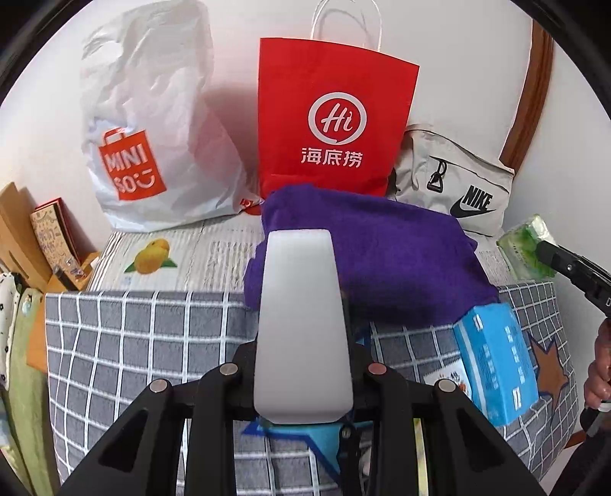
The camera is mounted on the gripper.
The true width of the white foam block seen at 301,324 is 2.9 centimeters.
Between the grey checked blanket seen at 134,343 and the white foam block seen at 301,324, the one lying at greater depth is the grey checked blanket.
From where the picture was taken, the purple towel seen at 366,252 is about 32.5 centimeters away.
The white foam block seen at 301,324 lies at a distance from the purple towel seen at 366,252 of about 26.8 centimeters.
